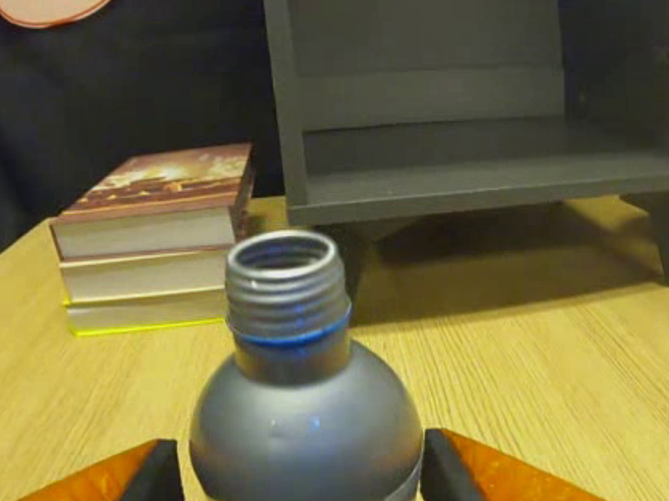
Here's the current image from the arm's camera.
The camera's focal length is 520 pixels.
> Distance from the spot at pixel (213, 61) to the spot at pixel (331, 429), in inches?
approx. 29.3 inches
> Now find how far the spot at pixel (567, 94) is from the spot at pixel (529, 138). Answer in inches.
approx. 6.7 inches
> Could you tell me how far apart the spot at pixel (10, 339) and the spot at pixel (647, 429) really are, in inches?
approx. 21.7 inches
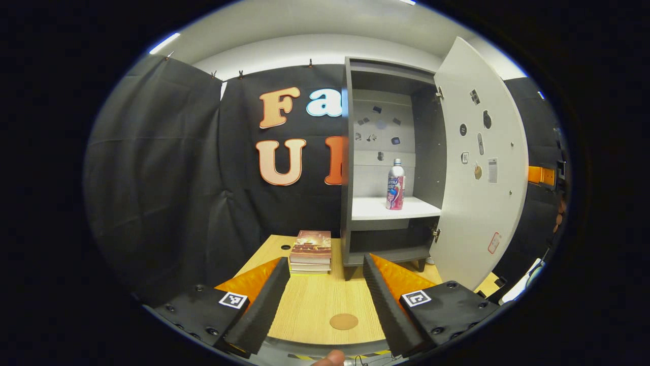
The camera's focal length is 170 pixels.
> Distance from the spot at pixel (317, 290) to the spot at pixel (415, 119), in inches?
approx. 39.2 inches
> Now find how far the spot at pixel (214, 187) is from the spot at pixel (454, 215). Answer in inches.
approx. 49.0 inches
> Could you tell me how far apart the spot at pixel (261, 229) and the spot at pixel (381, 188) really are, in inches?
approx. 33.7 inches
